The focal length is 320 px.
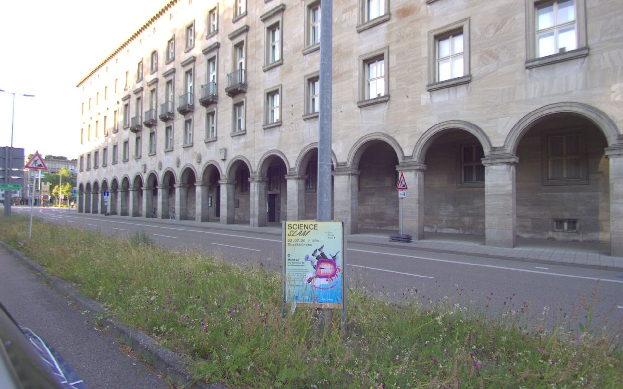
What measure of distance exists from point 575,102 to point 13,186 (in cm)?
3067

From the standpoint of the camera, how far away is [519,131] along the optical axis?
1189 cm

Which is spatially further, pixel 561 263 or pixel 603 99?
pixel 603 99

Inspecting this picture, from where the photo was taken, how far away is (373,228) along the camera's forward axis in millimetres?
19730

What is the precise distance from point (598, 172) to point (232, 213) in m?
20.9

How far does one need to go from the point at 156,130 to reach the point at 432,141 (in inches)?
1094

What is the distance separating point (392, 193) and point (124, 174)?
32.6 m

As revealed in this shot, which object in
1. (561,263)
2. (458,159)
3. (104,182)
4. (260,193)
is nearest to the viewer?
(561,263)

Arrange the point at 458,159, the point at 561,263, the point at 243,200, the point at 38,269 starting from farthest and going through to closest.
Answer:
the point at 243,200, the point at 458,159, the point at 561,263, the point at 38,269

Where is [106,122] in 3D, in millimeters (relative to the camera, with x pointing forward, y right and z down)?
(43665, -26943, -9360)

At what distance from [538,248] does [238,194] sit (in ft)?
73.9

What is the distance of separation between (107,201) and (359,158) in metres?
36.2

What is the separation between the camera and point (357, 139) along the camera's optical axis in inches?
651

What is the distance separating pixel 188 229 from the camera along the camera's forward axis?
74.3 ft

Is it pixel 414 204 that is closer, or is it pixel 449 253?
pixel 449 253

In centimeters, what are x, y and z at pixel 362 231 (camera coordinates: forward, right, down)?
(1854, 322, 213)

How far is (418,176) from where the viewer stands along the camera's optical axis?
1440 cm

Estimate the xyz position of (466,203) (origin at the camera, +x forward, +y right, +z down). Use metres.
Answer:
(16.28, 8.02, 0.50)

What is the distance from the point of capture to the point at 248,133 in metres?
22.6

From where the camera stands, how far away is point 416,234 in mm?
14358

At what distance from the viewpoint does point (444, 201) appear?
17.0m

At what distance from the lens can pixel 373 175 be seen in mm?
19810

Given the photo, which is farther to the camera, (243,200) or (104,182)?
(104,182)
